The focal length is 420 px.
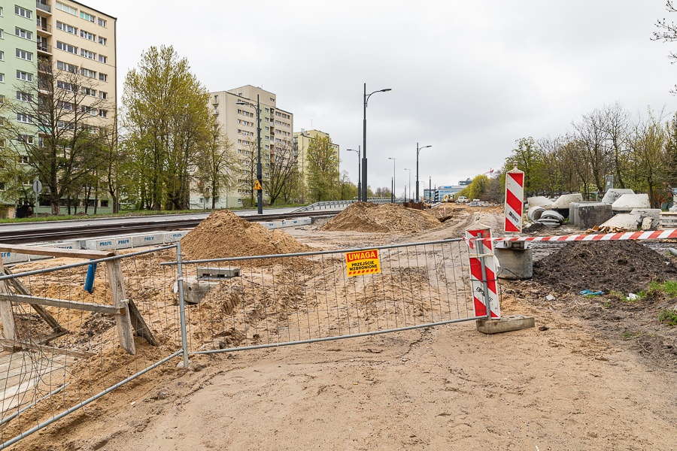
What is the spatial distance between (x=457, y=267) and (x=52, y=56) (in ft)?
207

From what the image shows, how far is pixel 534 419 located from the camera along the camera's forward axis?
10.7 feet

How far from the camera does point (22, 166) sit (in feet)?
112

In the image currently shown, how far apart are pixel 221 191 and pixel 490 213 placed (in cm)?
3301

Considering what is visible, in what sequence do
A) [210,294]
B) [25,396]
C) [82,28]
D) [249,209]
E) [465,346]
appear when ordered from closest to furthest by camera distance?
1. [25,396]
2. [465,346]
3. [210,294]
4. [249,209]
5. [82,28]

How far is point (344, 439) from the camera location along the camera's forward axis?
312cm

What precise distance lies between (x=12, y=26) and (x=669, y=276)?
64084mm

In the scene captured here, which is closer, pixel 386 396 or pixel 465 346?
pixel 386 396

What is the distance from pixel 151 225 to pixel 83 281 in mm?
12700

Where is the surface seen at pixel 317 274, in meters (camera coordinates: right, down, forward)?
(-0.53, 1.21, 10.30)

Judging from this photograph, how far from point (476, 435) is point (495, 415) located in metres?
0.36

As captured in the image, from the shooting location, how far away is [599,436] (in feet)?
9.91

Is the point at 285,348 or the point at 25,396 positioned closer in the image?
the point at 25,396

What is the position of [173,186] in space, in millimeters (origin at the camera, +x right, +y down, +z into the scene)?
(-15713, -3687, 39938)

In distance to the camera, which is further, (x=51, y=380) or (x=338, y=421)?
(x=51, y=380)

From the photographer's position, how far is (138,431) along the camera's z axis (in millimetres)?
3441

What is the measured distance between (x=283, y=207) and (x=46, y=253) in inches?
1957

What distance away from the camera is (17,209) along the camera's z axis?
35.5 metres

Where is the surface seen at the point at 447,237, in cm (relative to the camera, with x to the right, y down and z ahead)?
(493, 53, 1905)

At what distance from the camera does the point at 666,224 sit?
21.1 meters

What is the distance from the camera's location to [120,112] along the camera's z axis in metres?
39.6

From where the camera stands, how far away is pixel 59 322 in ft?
20.4

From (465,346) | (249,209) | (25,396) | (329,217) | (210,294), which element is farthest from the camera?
(249,209)
